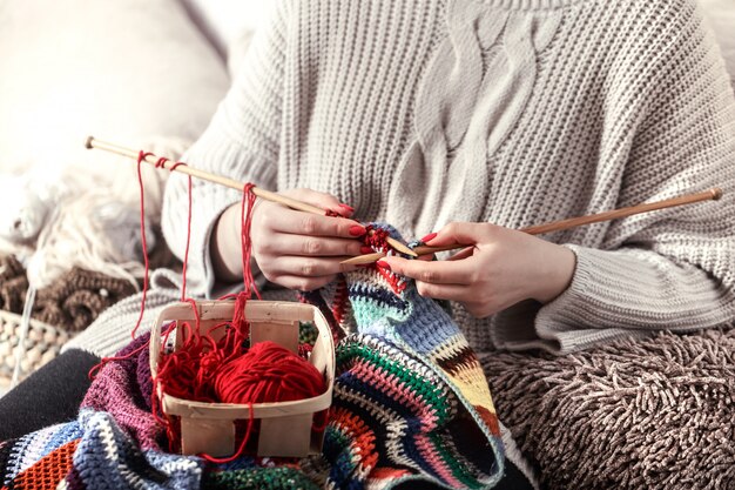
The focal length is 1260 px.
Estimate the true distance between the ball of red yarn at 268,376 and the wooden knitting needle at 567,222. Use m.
About 0.31m

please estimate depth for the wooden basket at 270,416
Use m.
About 0.95m

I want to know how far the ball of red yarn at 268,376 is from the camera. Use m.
About 0.98m

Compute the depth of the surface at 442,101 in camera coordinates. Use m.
About 1.26m

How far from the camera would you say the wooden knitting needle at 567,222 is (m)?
About 1.12m

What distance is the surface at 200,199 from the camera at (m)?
About 1.31m

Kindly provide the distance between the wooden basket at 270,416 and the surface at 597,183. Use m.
About 0.47m

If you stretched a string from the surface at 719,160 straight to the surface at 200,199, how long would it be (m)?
About 0.52m

